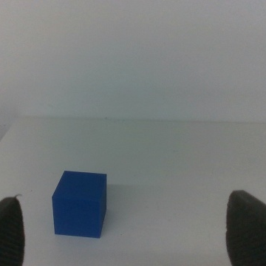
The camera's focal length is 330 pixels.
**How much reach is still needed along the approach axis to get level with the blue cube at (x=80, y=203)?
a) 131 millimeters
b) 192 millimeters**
b)

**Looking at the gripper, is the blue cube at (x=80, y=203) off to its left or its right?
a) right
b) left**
b)

